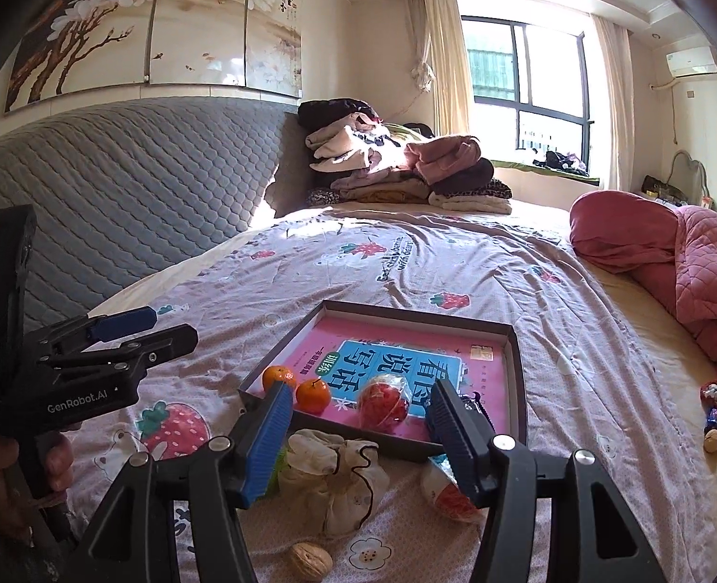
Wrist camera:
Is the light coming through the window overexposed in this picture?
Yes, the window panes are very bright and mostly washed out to white.
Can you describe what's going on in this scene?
Black gripper jaws with blue pads reach over a bed covered in a strawberry-print sheet, where a shallow dark-edged tray holds small orange fruits and a round red item in clear wrapping. A walnut, a cream fabric item and another wrapped item lie in front of the tray. Behind them are a stack of folded fabrics, a grey quilted headboard and a bright curtained window.
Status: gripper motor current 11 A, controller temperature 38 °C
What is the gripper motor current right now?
The gripper motor current is 11 A.
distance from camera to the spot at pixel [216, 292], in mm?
569 millimeters
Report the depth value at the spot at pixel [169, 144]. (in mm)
703 millimeters
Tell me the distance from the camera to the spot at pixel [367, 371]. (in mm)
355 millimeters
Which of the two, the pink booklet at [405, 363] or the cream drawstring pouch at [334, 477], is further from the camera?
the pink booklet
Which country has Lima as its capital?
Lima is the capital of Peru.
